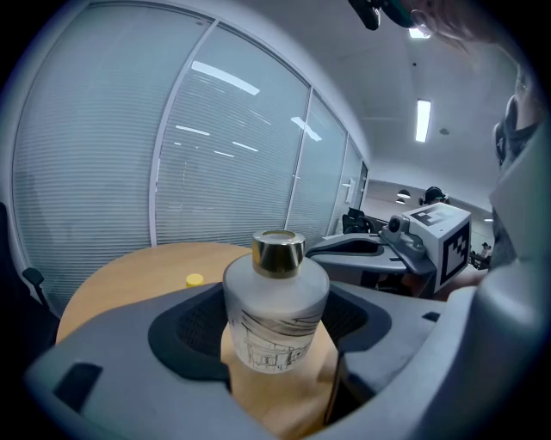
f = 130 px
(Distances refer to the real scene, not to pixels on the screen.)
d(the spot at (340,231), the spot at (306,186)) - 1.6 m.
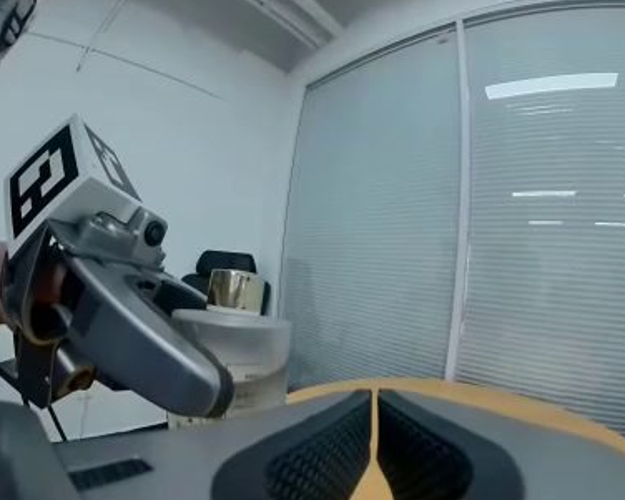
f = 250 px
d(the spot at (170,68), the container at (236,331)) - 1.9 m.
